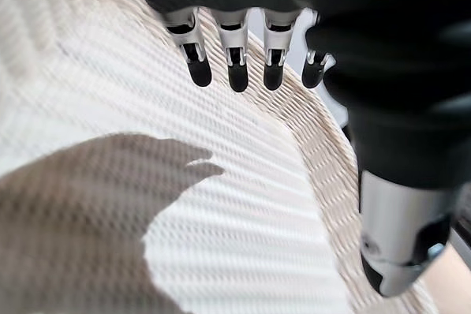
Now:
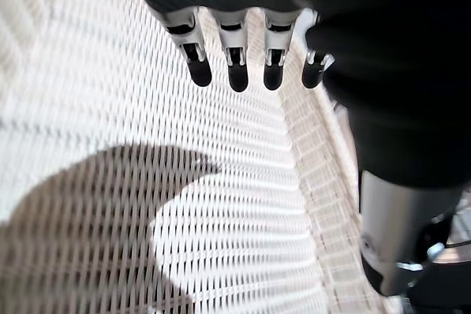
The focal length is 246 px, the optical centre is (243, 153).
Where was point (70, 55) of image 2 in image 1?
[69, 73]
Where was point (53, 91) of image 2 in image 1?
[34, 113]
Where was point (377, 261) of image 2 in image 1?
on the gripper
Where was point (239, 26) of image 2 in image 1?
on the gripper
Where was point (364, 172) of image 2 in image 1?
on the gripper
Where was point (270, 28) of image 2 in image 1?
on the gripper
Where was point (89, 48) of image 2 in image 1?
[95, 68]
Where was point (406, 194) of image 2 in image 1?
on the gripper
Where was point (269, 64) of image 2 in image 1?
on the gripper
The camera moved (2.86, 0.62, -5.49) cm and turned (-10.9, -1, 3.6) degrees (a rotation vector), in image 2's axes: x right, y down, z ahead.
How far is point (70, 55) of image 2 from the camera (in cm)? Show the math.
In image 1: (69, 73)
Lens distortion: small
Corrected for the turn = (69, 73) rotated by (10.9, 1, -3.6) degrees = (55, 31)
Disparity in y = 31 - 55 = -24 px
Pixels from centre = 31 - 153 = -122 px
Depth = (focal length · move down - pixels from centre · move ahead) / disparity = (246 · 0.62 - (-122) · (-5.49)) / (-24) = (152.52 - 669.78) / (-24) = -517.26 / (-24) = 21.6 cm
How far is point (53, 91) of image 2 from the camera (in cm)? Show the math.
In image 1: (34, 113)
Lens distortion: small
Corrected for the turn = (34, 113) rotated by (10.9, 1, -3.6) degrees = (28, 78)
Disparity in x = 28 - 53 = -25 px
Pixels from centre = 28 - 243 = -215 px
Depth = (focal length · move right - pixels from centre · move ahead) / disparity = (246 · 2.86 - (-215) · (-5.49)) / (-25) = (703.56 - 1180.35) / (-25) = -476.79 / (-25) = 19.1 cm
